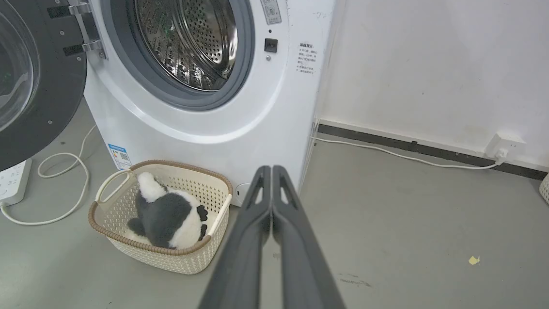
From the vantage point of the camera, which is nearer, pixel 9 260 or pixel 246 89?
pixel 246 89

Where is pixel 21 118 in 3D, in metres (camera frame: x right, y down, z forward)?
(-0.519, -0.074, 0.447)

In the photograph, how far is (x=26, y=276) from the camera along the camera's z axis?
20.48 inches

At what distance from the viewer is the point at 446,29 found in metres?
0.745

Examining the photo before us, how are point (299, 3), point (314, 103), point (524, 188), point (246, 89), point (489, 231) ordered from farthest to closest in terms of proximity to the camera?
1. point (524, 188)
2. point (489, 231)
3. point (246, 89)
4. point (314, 103)
5. point (299, 3)

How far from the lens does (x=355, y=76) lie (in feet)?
2.966

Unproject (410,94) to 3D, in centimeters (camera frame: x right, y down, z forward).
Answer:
(50.0, -22.2, 88.7)

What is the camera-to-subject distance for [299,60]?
402 millimetres

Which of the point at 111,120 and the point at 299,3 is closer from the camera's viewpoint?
the point at 299,3

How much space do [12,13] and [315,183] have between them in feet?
2.761

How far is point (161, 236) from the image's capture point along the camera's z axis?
1.751 feet

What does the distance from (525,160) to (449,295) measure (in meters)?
0.695

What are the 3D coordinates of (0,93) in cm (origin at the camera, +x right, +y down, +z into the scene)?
(-48.5, -10.8, 37.9)

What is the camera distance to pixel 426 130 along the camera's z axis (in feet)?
3.108

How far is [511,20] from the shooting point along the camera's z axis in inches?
26.85

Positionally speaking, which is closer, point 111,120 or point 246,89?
point 246,89

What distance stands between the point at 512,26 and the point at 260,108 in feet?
2.663

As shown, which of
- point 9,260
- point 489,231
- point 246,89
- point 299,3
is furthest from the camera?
point 489,231

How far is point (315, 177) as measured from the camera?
874mm

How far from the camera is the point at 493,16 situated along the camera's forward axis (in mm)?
691

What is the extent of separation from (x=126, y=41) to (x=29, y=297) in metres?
0.628

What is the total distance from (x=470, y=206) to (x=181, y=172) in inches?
36.99

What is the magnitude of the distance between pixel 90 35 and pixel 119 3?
10.2cm
